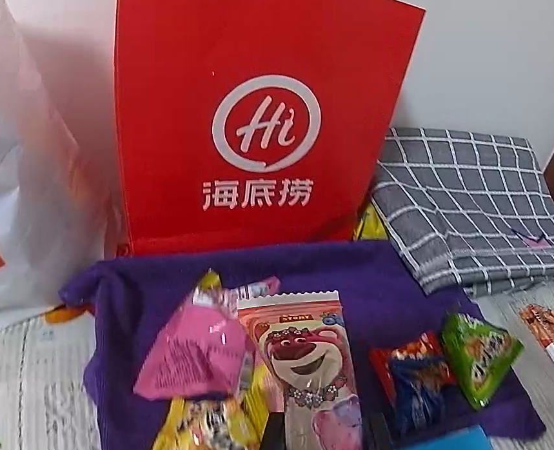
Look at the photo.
1. How far into the scene is the spot at (493, 113), counting from the camera?
[A] 83.0 centimetres [B] 51.3 centimetres
B
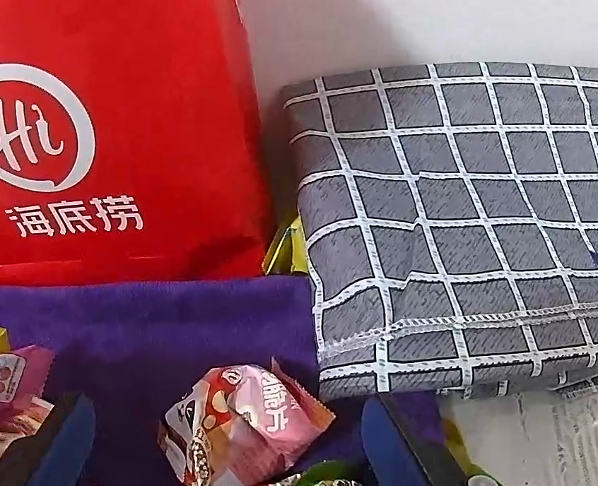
2. How far into the scene is the spot at (36, 264), counting from the camera?
[A] 8.5 centimetres [B] 15.0 centimetres [C] 26.5 centimetres
C
